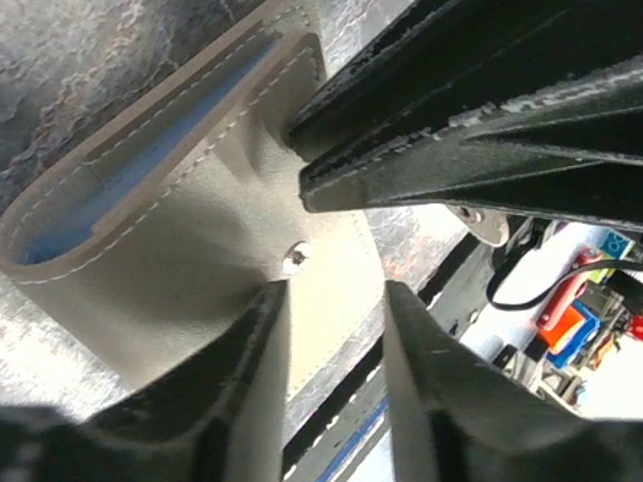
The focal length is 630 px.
Give me the depth of the point at (78, 365). Give it in inches. Round it.
6 inches
the depth at the small shiny metal snap at (299, 253) in inches? Round it.
6 inches
depth of the card holder at (198, 225)
Give it in inches. Round it.
5 inches
Of the point at (385, 117) and the point at (360, 217), which one is farther from the camera?
The point at (360, 217)
Is the point at (240, 273) out past 8.3 inches from the camera? Yes or no?
No
dist the small shiny metal snap at (299, 253) to the point at (78, 365) in inches? Round it.
2 inches
